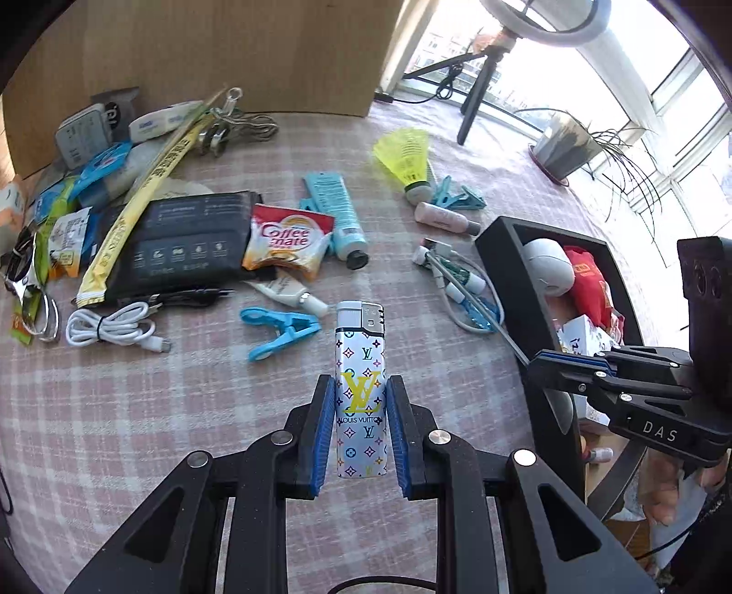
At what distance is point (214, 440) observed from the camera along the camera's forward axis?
14.3cm

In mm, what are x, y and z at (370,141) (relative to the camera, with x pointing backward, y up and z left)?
(-291, 200, -11)

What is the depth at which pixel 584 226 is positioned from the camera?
428mm

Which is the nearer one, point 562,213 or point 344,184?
point 344,184

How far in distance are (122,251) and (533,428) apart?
14.37 inches

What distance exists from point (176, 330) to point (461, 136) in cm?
44.3

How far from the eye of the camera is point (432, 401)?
7.68 inches

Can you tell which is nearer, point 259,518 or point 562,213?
point 259,518

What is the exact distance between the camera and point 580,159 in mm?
379

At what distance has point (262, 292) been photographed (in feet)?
0.611

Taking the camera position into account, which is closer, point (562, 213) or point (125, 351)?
point (125, 351)

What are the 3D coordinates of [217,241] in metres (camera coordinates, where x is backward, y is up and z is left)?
(-0.170, 0.047, 0.098)

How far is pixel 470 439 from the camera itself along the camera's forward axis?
0.630 ft

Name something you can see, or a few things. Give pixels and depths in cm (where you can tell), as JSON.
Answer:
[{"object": "checked cloth", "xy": [182, 411], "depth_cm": 14.2}, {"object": "lighter", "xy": [361, 389], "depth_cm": 11.6}, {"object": "blue clip", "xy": [279, 331], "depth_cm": 17.6}, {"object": "yellow shuttlecock", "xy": [405, 157], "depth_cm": 24.8}, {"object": "coiled white cable", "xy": [114, 329]}, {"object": "black tray", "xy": [501, 249], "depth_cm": 23.9}]

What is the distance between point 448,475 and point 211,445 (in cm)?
14.5

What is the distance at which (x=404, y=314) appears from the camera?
0.707ft

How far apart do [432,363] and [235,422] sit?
14.6 cm

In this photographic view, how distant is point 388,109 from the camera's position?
0.343 meters
